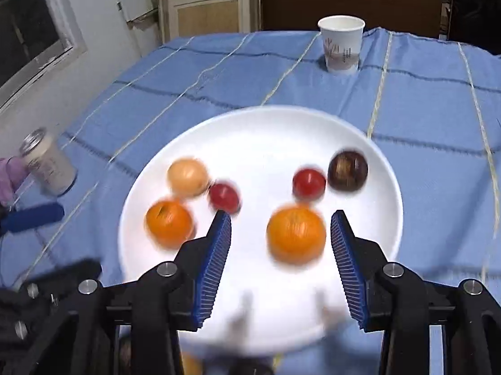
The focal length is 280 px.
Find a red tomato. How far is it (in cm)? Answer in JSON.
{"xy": [308, 181], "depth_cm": 24.7}
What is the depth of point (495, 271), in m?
0.18
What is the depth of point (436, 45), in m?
0.48
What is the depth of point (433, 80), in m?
0.40
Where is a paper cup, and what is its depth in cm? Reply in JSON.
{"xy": [341, 33], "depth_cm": 37.7}
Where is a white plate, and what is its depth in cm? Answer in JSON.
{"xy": [271, 308], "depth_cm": 19.0}
